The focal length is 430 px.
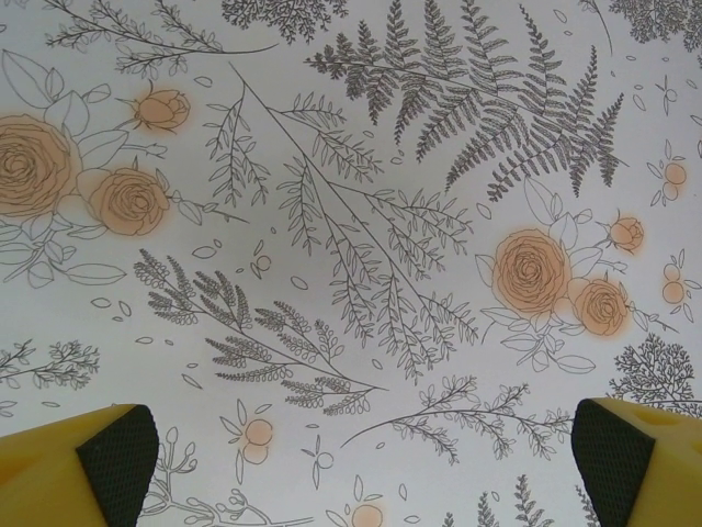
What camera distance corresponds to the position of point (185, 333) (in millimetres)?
167

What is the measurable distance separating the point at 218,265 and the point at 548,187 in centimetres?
15.6

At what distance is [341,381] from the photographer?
0.583ft

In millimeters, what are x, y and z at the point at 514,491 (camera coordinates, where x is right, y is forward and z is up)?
(72, 189, -101)

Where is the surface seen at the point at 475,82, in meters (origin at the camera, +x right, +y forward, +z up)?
(0.057, 0.200, 0.085)

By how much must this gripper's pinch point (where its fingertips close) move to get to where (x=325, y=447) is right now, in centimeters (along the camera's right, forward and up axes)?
(-1.4, 8.1, -4.1)

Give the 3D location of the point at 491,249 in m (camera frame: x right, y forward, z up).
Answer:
(0.063, 0.196, 0.007)

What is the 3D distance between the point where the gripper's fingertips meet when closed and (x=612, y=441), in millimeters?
49

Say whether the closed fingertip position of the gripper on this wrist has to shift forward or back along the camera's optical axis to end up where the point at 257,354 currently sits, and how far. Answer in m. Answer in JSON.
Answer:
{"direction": "forward", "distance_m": 0.078}

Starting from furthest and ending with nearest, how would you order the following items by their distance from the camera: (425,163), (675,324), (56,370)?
(675,324) → (425,163) → (56,370)

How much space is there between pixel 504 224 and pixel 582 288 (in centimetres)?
5.0

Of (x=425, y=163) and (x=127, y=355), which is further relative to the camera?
(x=425, y=163)

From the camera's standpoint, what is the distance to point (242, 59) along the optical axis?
7.07 inches

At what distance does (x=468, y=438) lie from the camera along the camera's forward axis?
18.7cm

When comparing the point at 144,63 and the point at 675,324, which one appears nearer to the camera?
the point at 144,63

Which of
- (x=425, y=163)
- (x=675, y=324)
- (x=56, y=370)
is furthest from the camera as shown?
(x=675, y=324)

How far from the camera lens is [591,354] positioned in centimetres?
20.2

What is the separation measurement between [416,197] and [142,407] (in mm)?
138

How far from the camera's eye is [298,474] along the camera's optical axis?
6.76 inches

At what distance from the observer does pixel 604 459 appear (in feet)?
0.27

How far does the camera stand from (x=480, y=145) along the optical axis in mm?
198

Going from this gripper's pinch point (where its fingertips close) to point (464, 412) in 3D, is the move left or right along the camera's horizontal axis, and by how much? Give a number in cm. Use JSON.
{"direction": "right", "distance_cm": 4.6}

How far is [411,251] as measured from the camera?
0.19 meters

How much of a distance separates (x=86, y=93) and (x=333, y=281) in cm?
12.3

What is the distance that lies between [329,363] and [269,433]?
0.04 meters

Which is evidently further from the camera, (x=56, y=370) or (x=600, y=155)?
(x=600, y=155)

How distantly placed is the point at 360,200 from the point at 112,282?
104mm
